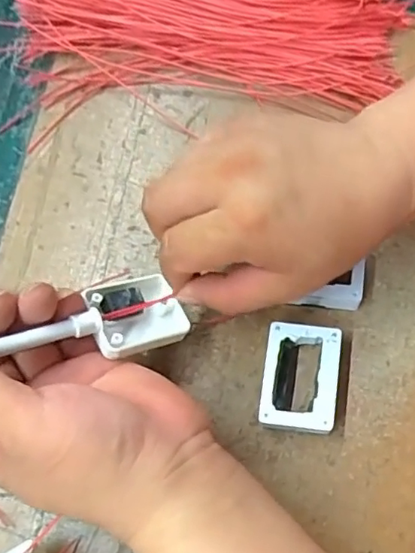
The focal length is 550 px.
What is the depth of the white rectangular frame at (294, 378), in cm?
30.1
